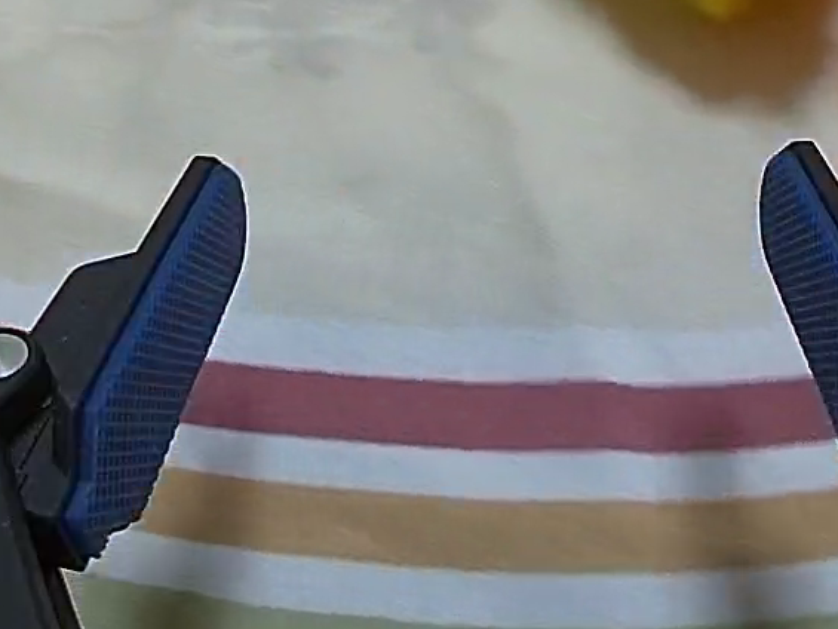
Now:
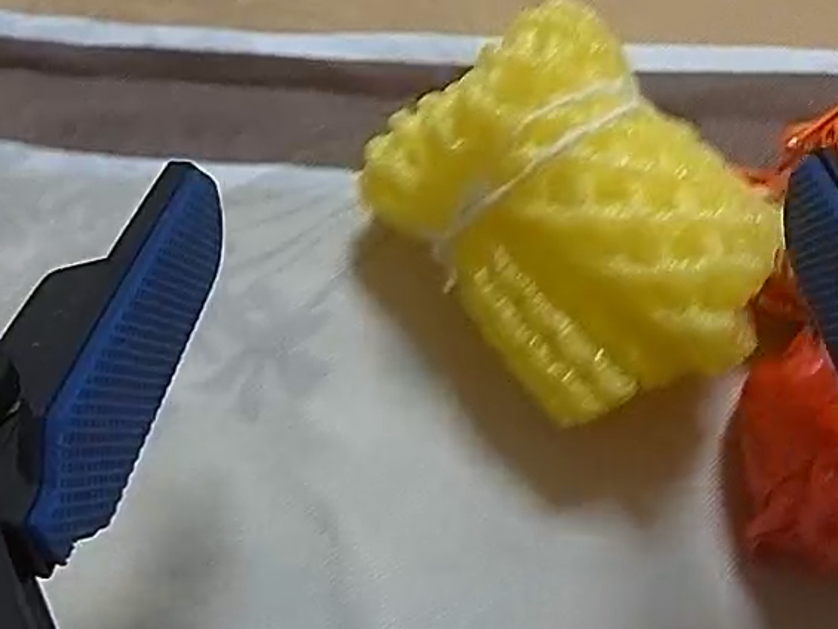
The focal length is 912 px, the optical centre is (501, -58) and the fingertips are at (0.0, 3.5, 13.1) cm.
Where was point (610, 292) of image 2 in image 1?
out of view
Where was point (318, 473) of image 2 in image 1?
[488, 87]
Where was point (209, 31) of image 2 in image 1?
out of view
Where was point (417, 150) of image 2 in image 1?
out of view
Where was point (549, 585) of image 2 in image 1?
[706, 174]
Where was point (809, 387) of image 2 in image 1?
out of view
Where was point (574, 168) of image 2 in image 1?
out of view
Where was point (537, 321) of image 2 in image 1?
out of view
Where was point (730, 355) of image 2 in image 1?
out of view
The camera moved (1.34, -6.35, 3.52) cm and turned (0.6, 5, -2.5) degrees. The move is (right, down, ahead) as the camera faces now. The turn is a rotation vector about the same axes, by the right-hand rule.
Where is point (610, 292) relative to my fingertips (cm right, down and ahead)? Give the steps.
Same point in image 1: out of view, so can't triangulate
Depth ≈ 13.0 cm
Right of the camera ≈ 1.6 cm
Down from the camera ≈ 5.3 cm
Offset = (right, down, depth) − fingertips = (1.6, 5.3, 13.0) − (0.0, 3.5, 13.1) = (1.6, 1.8, -0.1) cm
Would the fingertips close on that exact spot? maybe
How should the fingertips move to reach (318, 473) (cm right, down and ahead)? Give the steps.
Same point in image 1: (488, 87)
Lens distortion: too large to triangulate
Depth ≈ 13.7 cm
Right of the camera ≈ -3.2 cm
Down from the camera ≈ 9.3 cm
Offset = (right, down, depth) − fingertips = (-3.2, 9.3, 13.7) − (0.0, 3.5, 13.1) = (-3.2, 5.8, 0.6) cm
Would the fingertips close on that exact spot? no
